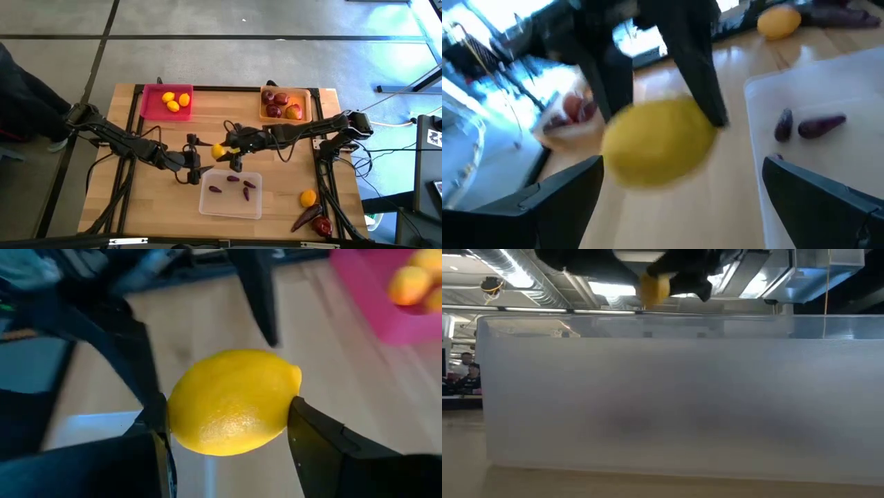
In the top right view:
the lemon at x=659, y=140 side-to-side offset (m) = 0.013 left
